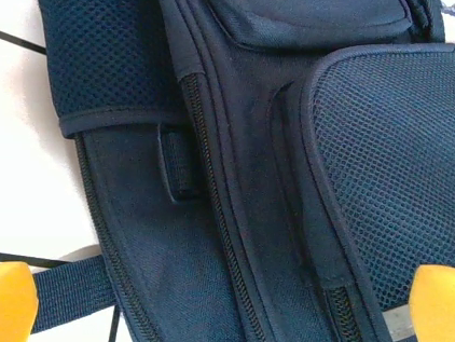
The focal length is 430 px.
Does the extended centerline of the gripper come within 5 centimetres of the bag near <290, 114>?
Yes.
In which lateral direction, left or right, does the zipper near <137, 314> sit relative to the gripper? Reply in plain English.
Going by the photo, left.
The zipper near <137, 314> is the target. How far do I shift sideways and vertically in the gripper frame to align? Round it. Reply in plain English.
Go 3 centimetres left and 7 centimetres down.
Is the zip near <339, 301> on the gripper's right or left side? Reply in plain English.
Easy: right.
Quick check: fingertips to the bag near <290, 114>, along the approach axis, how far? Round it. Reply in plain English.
7 centimetres forward.
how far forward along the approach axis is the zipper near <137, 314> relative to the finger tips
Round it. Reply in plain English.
5 centimetres or so.
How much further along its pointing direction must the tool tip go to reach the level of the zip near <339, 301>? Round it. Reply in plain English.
Roughly 3 centimetres ahead of the tips.
